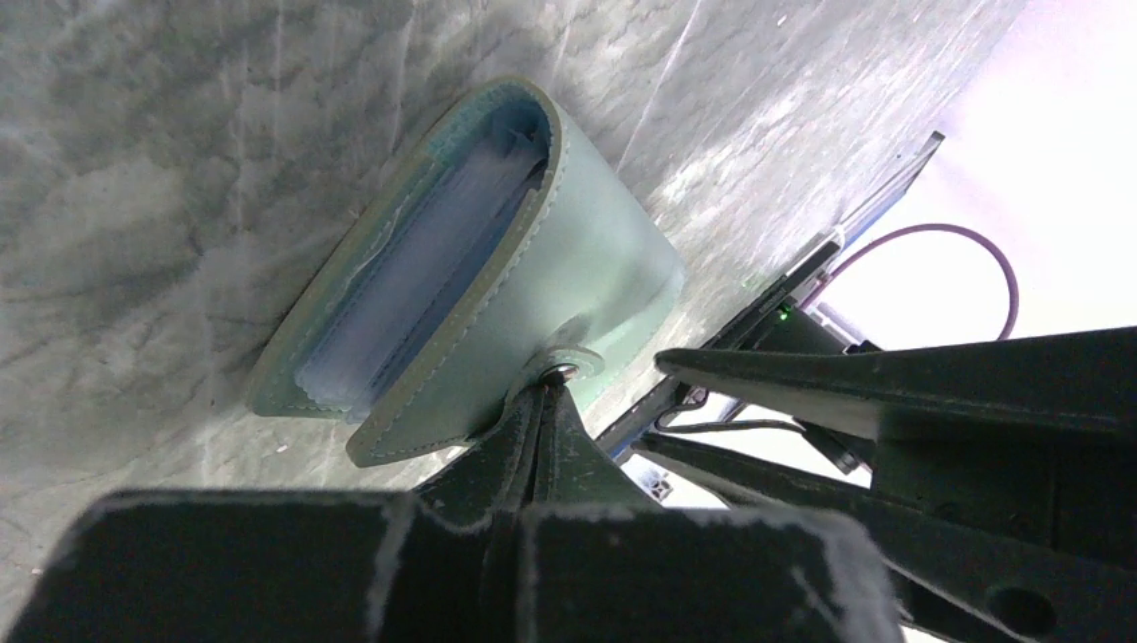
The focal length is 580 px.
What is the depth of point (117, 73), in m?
0.060
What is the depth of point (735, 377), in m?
0.141
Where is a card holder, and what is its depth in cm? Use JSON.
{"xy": [591, 255], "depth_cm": 12.2}
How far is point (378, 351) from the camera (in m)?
0.110
